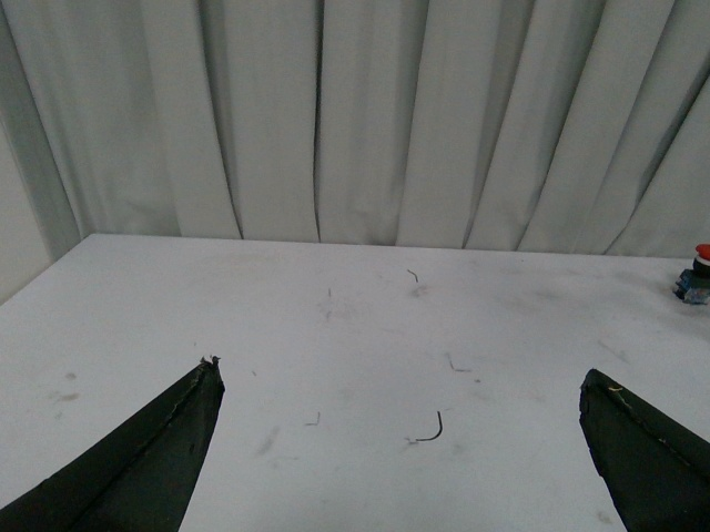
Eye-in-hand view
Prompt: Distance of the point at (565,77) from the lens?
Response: About 55.0 cm.

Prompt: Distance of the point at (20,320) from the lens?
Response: About 52.1 cm.

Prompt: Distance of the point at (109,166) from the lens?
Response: About 63.0 cm.

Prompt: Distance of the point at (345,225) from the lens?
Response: About 68.3 cm.

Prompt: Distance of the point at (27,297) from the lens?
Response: About 55.9 cm.

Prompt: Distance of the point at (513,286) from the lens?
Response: About 62.0 cm.

